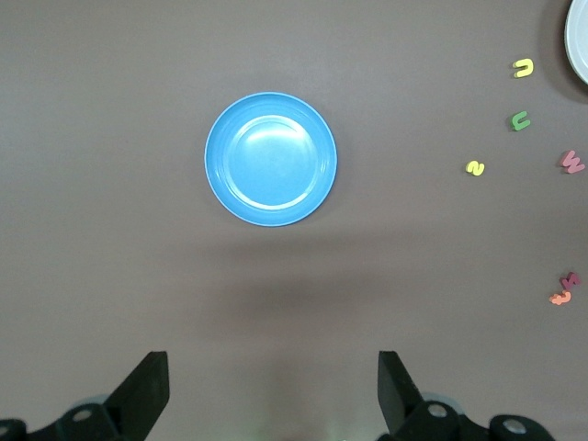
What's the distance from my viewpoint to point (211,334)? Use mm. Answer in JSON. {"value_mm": 611}
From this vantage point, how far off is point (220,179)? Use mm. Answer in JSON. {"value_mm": 544}
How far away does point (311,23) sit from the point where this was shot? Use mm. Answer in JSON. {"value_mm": 514}
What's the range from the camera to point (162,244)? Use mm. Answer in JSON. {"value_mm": 582}
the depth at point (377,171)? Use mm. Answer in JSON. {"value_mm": 554}
